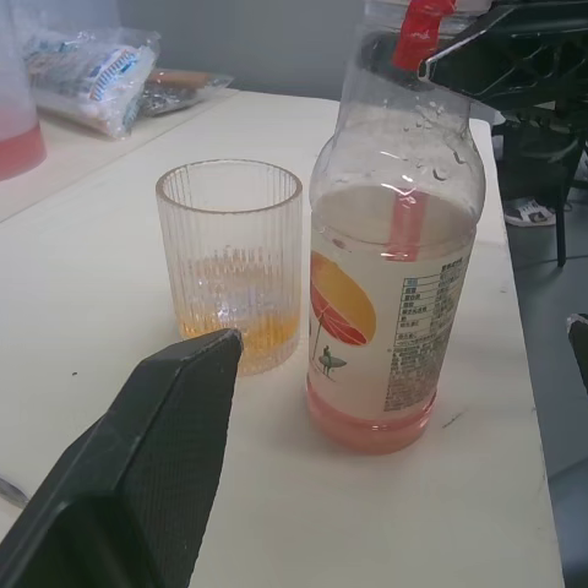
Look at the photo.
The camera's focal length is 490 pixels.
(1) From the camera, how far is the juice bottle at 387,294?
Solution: It's about 179mm away.
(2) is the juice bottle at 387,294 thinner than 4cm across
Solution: no
